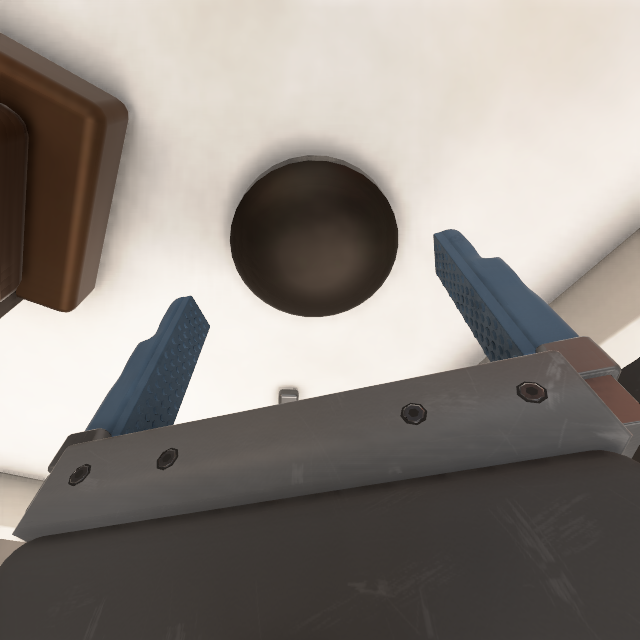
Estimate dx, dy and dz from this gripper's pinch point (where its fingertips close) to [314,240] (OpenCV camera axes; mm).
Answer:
(1, -23, 13)

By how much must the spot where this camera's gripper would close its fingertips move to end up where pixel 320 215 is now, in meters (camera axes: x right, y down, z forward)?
(0.004, -0.033, 0.006)

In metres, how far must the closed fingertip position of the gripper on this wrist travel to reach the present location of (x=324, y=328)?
0.08

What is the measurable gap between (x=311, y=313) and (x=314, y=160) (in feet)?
0.27

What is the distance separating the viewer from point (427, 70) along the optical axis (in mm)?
142

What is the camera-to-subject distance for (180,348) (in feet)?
0.44

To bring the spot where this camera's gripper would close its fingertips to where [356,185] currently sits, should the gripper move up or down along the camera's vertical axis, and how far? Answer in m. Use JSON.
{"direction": "up", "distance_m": 0.046}

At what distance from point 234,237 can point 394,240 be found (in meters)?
0.08

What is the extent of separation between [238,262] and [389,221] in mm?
82

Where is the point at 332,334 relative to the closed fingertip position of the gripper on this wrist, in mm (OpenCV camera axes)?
(12, 27, 76)

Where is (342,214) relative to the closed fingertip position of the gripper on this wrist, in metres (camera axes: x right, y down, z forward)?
(0.015, -0.034, 0.007)

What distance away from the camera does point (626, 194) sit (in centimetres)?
17.6

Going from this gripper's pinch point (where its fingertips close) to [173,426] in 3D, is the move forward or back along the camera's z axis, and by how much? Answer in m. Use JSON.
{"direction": "back", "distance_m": 0.079}

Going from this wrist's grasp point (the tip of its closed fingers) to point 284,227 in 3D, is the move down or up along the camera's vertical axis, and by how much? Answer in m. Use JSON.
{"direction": "up", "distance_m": 0.029}

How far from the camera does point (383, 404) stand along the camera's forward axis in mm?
65

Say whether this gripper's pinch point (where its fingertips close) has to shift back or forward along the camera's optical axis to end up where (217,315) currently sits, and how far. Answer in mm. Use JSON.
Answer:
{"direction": "forward", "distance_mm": 63}

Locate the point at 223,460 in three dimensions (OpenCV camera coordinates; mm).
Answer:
(-19, 27, 64)

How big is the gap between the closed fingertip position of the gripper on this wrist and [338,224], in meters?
0.03

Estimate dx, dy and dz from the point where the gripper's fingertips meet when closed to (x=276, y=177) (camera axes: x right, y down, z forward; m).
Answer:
(-0.016, -0.049, 0.000)

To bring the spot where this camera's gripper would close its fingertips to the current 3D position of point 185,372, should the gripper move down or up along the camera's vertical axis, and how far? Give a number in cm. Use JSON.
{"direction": "down", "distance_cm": 3.8}
